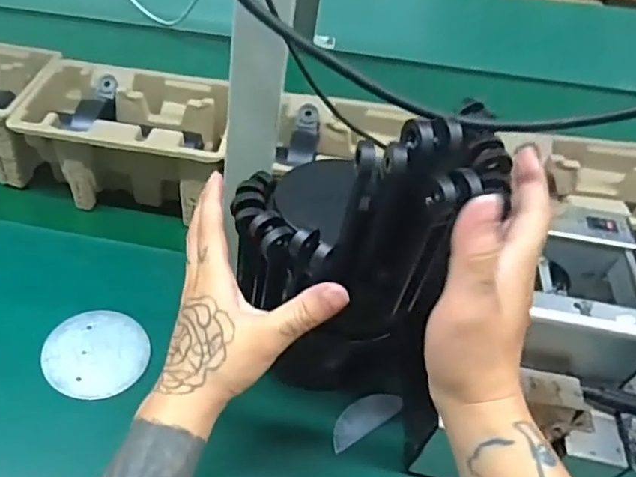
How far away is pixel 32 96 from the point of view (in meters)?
0.588

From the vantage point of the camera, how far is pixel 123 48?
3.599 ft

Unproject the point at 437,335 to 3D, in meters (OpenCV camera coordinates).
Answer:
(0.061, 0.052, 0.314)

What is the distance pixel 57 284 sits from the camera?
535 mm

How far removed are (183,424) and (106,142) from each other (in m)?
0.319

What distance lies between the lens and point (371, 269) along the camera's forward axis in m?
0.390

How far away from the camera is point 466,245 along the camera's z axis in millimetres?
297

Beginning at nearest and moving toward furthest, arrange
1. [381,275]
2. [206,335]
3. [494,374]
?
[494,374], [206,335], [381,275]

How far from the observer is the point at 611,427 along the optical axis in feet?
1.392

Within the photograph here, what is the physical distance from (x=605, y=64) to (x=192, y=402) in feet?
3.392

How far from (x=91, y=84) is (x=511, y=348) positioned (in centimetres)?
52.6

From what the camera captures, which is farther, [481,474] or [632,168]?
[632,168]

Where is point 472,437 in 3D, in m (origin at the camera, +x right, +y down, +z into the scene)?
(0.080, 0.107, 0.317)

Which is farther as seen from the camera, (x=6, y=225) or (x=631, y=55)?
(x=631, y=55)

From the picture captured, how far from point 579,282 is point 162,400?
1.114ft

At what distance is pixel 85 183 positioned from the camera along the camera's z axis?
0.595 m

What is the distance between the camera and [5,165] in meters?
0.603

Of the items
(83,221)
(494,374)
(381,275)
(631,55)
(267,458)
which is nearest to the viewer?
(494,374)

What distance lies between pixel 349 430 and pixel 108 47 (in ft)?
3.040

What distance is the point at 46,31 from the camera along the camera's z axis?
1.055 meters

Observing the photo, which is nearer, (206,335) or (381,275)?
(206,335)

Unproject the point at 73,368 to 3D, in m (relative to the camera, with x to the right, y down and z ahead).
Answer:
(-0.212, 0.113, 0.463)

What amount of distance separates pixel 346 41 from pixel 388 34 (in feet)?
0.304
